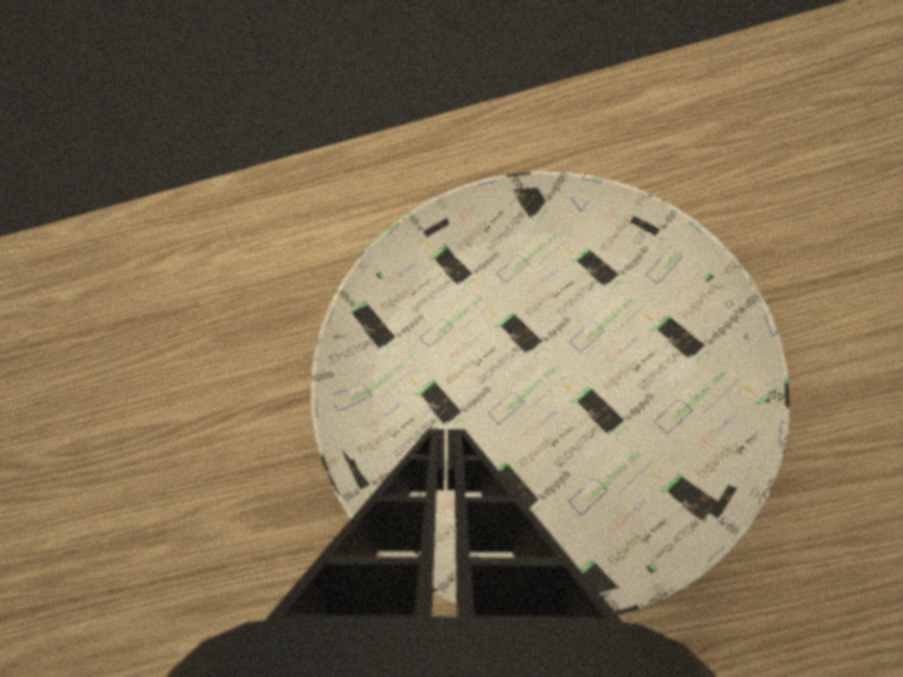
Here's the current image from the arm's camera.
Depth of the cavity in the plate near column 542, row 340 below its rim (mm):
23
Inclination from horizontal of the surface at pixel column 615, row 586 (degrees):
47
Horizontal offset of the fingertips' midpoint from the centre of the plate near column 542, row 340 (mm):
52
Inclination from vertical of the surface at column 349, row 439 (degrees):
46
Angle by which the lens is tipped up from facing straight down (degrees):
23
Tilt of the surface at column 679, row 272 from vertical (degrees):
51
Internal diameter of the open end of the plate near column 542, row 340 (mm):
199
